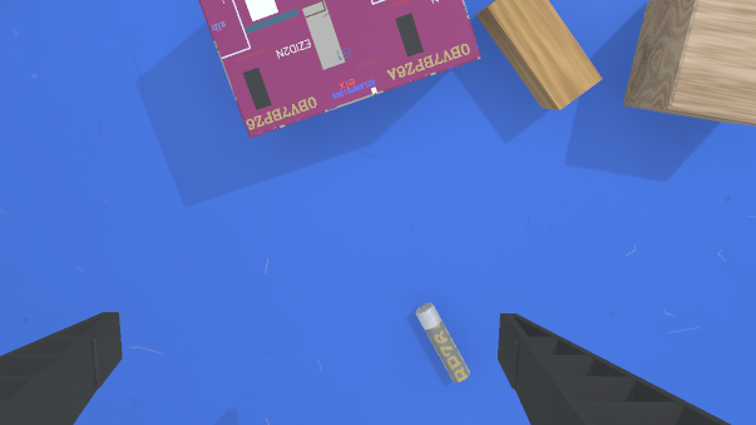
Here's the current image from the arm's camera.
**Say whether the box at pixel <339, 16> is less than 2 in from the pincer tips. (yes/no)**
No

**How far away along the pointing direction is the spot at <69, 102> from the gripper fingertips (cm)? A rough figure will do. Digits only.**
17

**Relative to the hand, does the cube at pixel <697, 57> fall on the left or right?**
right

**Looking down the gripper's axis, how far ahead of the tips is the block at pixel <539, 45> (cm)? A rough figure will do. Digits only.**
13

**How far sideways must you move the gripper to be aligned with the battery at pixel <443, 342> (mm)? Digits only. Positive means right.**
59

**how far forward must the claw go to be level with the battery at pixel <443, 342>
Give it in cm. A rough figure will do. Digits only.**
15

